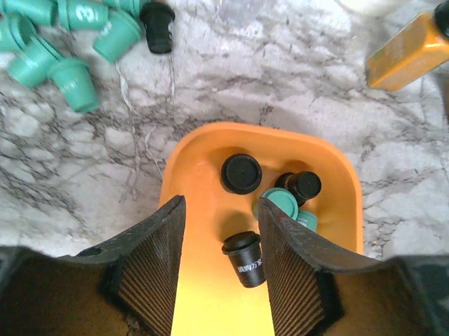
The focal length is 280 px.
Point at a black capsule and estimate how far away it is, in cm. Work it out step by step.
Location: (245, 260)
Edge pixels: (239, 233), (246, 287)
Span in the image = √((246 − 239)² + (287 − 233)²) = 54 px
Physical span ≈ 4.7 cm
Depth = focal length × physical span / span in the image = 280 × 4.7 / 54 = 24.4 cm
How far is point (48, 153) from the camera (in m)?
0.251
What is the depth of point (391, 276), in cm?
3.5
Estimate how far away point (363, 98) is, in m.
0.330
